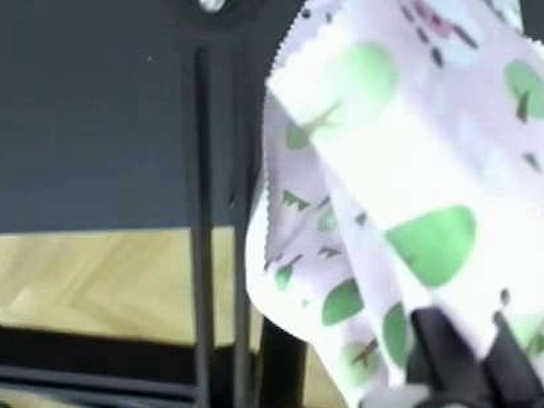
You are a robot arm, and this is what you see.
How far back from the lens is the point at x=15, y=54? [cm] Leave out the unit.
54.4
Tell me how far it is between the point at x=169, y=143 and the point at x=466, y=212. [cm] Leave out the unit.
42.9
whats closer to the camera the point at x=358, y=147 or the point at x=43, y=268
point at x=358, y=147
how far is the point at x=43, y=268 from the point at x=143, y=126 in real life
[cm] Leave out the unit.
125.9
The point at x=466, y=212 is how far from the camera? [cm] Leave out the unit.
15.9
